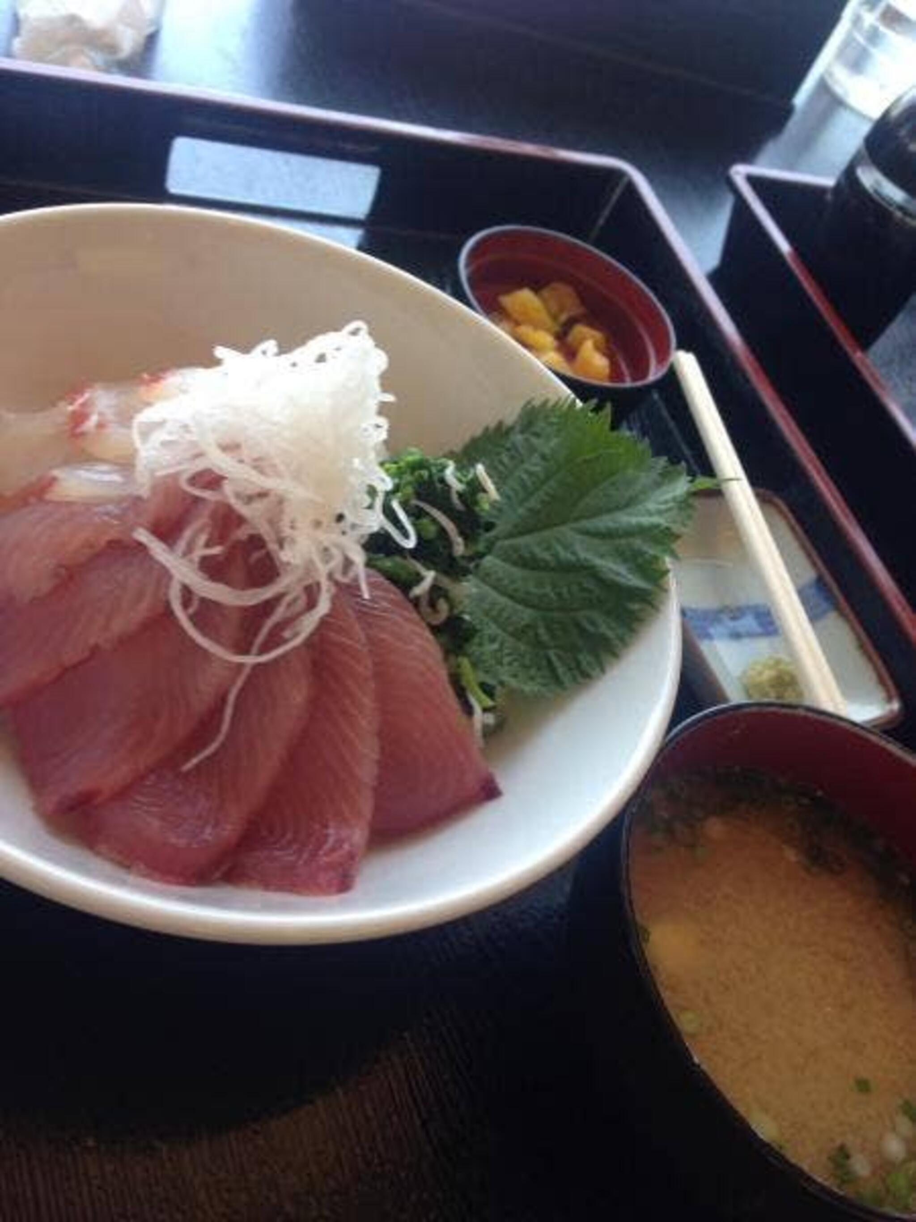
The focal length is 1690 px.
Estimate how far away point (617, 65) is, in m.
0.807
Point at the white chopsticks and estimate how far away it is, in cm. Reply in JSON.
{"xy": [760, 540], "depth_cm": 50.9}
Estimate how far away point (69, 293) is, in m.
0.460
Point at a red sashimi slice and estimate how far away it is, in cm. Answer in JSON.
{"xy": [321, 775], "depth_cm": 40.7}
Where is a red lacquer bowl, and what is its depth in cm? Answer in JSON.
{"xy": [595, 291], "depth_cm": 61.4}
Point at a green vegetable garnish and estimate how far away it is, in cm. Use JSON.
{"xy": [535, 547], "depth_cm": 47.2}
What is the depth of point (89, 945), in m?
0.404
